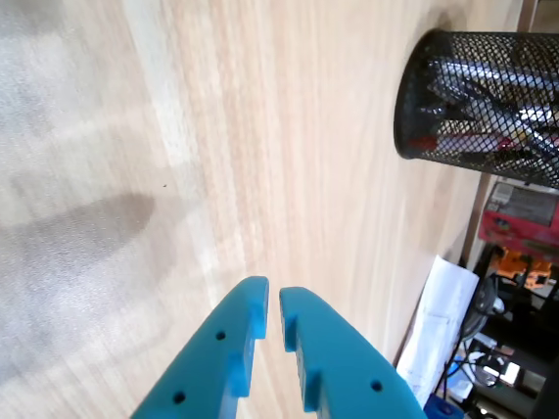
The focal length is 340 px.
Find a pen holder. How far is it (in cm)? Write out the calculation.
Location: (493, 103)
Endpoints: (487, 172), (502, 32)
Apparent size = sqrt((502 - 487)^2 + (172 - 32)^2) = 141 px
Actual size: about 10.4 cm
Distance from the camera = focal length * actual size / apparent size = 340 * 10.4 / 141 = 25.1 cm
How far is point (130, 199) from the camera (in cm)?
13.0
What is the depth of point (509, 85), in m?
0.233
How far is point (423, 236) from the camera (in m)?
0.425
